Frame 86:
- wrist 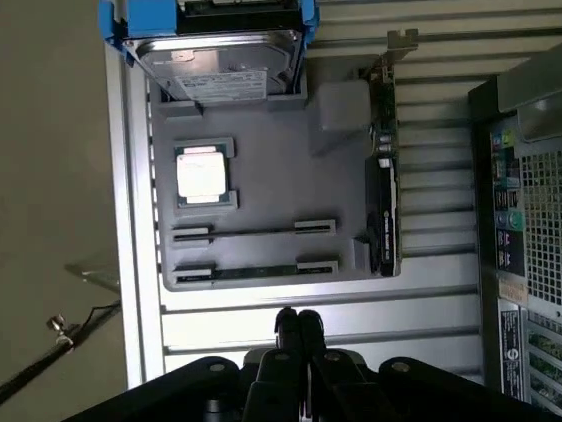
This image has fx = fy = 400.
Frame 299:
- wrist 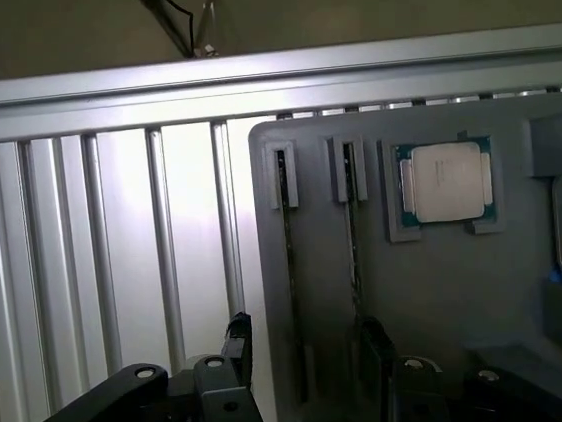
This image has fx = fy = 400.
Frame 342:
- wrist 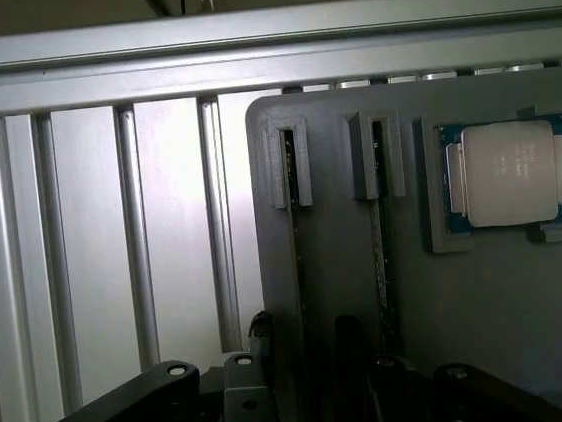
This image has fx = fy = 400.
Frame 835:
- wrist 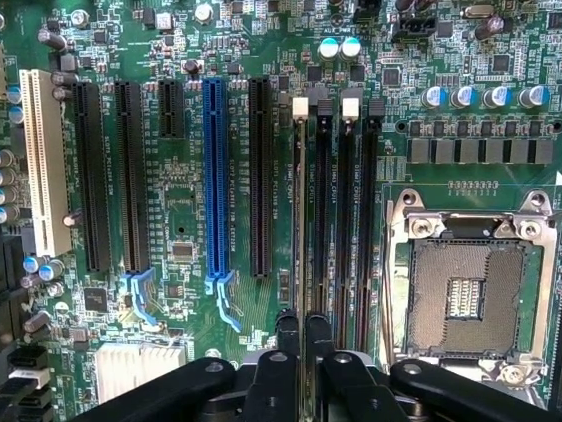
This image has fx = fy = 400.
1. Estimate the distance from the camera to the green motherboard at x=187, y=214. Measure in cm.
19.0 cm
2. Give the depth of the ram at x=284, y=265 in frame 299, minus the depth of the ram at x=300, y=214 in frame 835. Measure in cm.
5.1 cm
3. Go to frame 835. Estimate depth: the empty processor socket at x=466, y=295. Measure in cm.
18.7 cm
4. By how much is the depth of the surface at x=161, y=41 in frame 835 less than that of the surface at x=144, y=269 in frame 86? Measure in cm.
18.9 cm
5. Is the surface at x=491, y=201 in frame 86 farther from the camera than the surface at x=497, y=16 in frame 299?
no
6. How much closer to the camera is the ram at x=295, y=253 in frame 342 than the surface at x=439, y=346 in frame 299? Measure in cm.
6.8 cm
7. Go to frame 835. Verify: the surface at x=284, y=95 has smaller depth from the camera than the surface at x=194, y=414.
no
